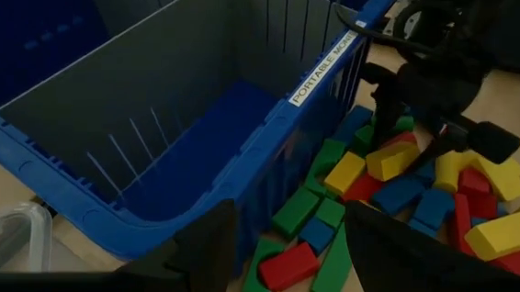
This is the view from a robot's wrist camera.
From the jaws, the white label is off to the right as seen in the photo.
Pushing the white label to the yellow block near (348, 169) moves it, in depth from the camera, farther
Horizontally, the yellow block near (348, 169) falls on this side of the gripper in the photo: right
